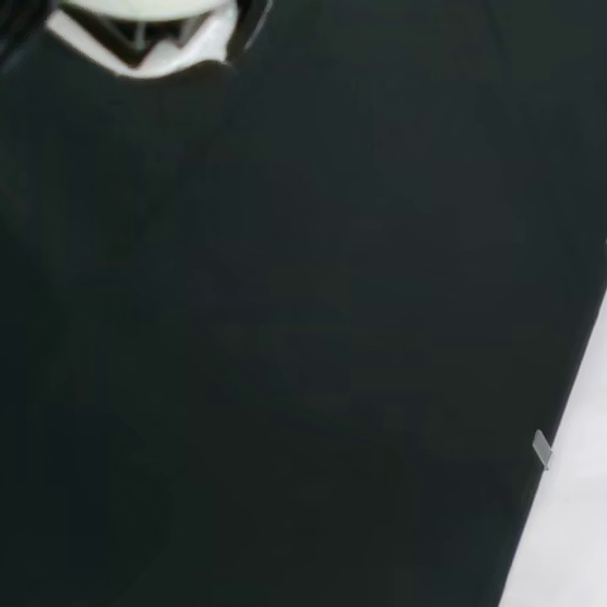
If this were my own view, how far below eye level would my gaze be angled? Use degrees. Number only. 41
